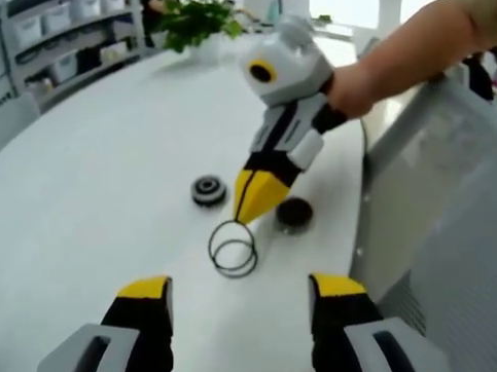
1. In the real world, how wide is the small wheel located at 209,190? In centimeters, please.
It measures about 4.2 centimeters.
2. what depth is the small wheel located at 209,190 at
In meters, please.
Approximately 0.257 meters.
